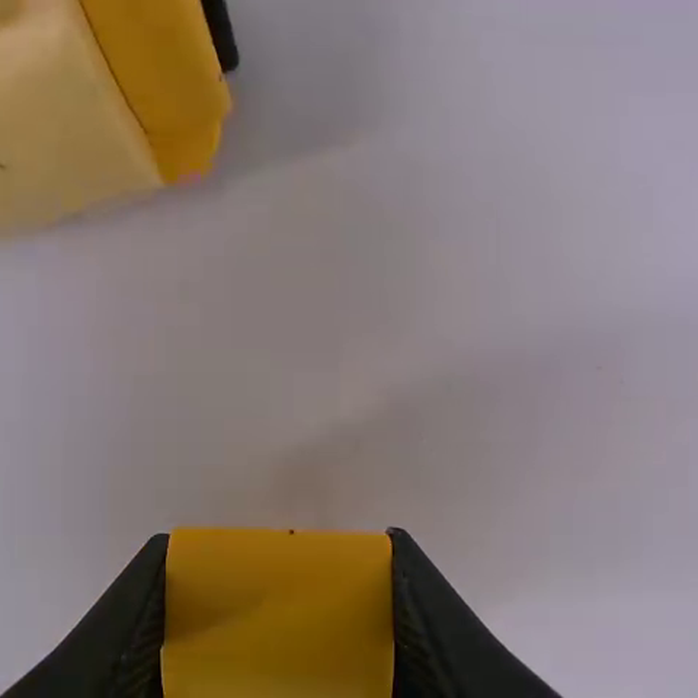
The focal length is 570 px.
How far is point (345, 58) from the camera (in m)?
0.087
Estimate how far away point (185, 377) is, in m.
0.107
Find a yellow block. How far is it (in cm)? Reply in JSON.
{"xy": [281, 614], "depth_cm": 8.2}
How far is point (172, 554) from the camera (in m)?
0.086
